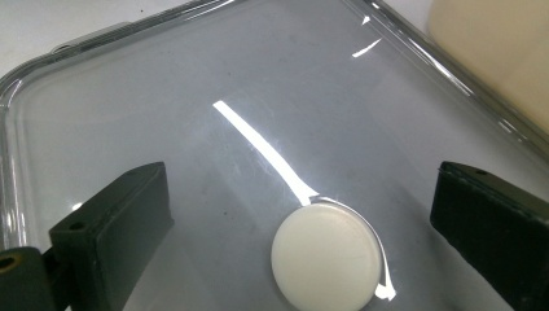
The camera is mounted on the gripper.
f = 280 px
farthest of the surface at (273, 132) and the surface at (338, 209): the surface at (273, 132)
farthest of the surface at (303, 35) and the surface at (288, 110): the surface at (303, 35)
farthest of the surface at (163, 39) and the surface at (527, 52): the surface at (163, 39)
